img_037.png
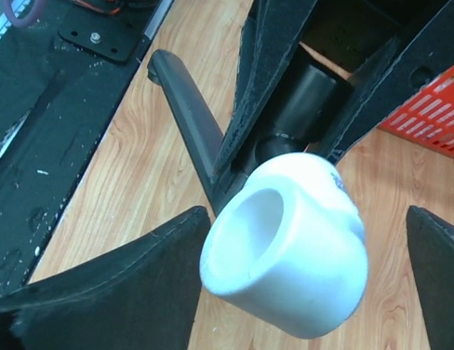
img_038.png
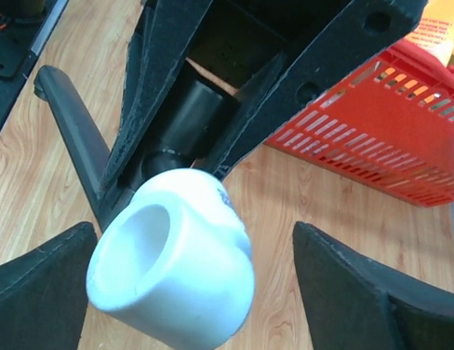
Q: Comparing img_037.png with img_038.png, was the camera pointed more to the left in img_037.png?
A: yes
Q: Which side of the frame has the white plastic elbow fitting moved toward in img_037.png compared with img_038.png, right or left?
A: right
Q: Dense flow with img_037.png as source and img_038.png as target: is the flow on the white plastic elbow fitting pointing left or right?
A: left
